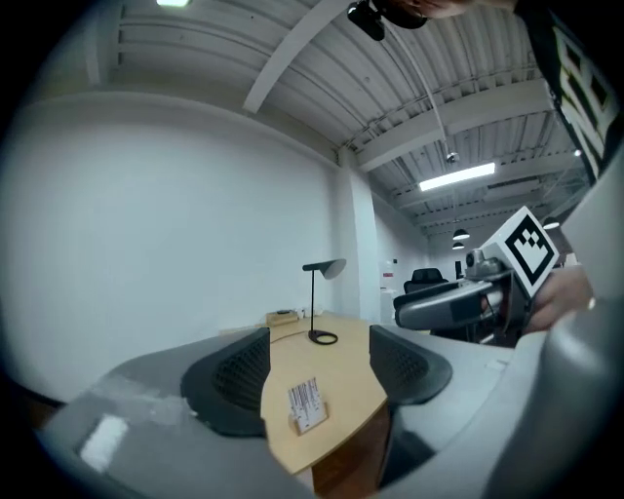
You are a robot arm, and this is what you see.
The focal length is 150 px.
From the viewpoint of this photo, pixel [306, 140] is 56.2 inches away.
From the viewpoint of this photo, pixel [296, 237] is 52.4 inches away.
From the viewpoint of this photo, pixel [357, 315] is 56.5 inches away.
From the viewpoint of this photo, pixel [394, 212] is 116.8 inches away.
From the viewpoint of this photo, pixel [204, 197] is 34.0 inches away.
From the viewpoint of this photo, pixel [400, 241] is 117.0 inches away.
